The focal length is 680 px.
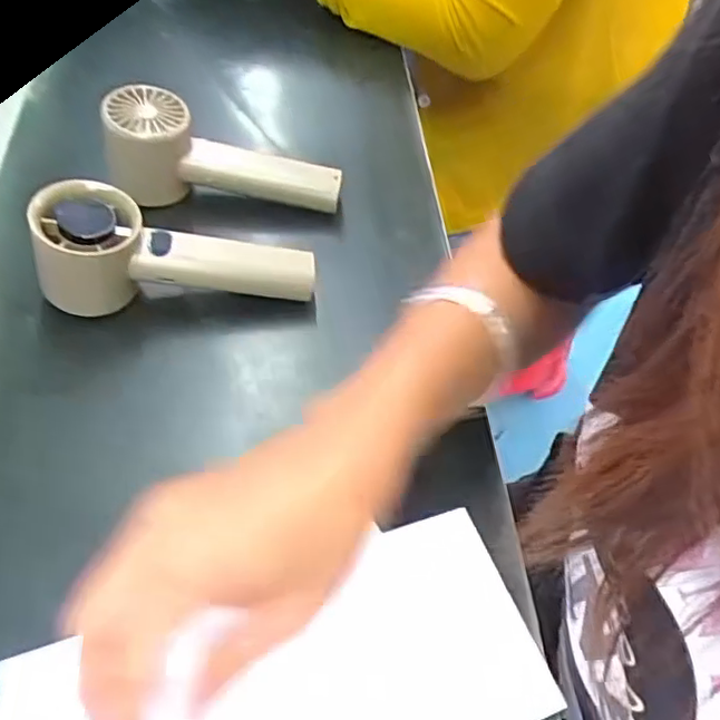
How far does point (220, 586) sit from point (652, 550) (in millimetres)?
140

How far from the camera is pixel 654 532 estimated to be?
21.4 centimetres

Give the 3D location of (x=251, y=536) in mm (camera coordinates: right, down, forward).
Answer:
(-37, 60, 230)

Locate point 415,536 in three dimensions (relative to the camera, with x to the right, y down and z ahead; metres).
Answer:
(0.028, 0.089, 0.340)

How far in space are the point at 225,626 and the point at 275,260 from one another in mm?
242

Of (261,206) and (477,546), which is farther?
(261,206)

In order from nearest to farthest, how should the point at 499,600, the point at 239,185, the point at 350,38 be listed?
1. the point at 499,600
2. the point at 239,185
3. the point at 350,38

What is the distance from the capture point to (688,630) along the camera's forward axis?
20.6cm

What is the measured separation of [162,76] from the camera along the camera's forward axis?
2.036 feet

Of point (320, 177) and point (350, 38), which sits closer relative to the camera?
point (320, 177)

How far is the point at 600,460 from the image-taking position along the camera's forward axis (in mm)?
224

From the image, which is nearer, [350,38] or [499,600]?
[499,600]

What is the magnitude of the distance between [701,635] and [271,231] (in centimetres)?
36.3

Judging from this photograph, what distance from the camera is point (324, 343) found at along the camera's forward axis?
42.2cm

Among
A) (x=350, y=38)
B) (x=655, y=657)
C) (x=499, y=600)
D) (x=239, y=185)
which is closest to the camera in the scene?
(x=655, y=657)

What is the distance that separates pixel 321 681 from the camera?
1.010ft

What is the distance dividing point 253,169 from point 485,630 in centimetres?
31.9

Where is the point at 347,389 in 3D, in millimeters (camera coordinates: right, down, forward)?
(-5, 13, 289)

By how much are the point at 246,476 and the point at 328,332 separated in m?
0.190

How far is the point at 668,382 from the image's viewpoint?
0.208 metres

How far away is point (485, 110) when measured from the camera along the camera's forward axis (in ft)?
2.143

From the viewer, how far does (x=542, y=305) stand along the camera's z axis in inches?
13.04

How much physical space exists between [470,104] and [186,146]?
1.035 ft
